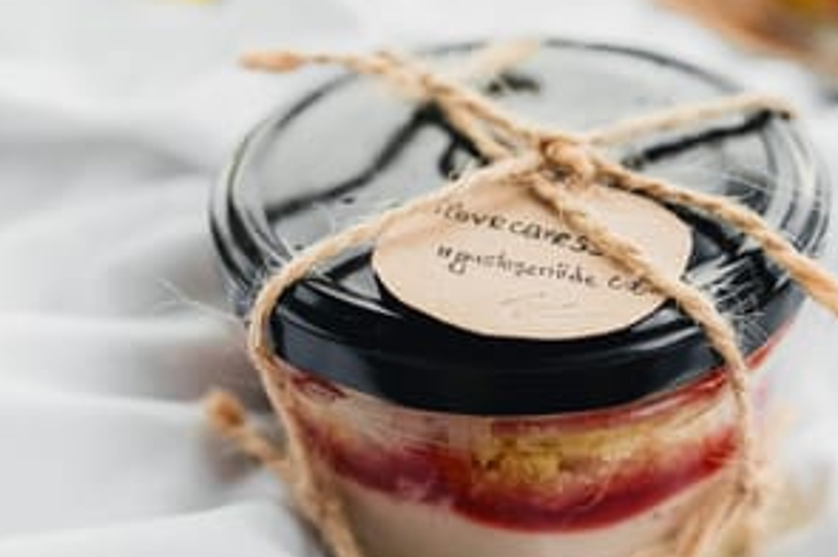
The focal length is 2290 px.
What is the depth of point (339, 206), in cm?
36.7
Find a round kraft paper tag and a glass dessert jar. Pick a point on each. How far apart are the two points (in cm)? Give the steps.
Round kraft paper tag: pixel (526, 262), depth ≈ 34.9 cm
Glass dessert jar: pixel (498, 402), depth ≈ 33.8 cm
Offset in the image plane ≈ 2.1 cm
Depth offset = 34.9 − 33.8 = 1.1 cm
Straight-line distance = √(offset in the image plane² + depth offset²) = √(2.1² + 1.1²) = 2.4 cm
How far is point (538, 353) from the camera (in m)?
0.336
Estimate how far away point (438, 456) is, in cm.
35.2
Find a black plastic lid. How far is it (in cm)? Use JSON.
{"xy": [419, 154], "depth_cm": 37.9}
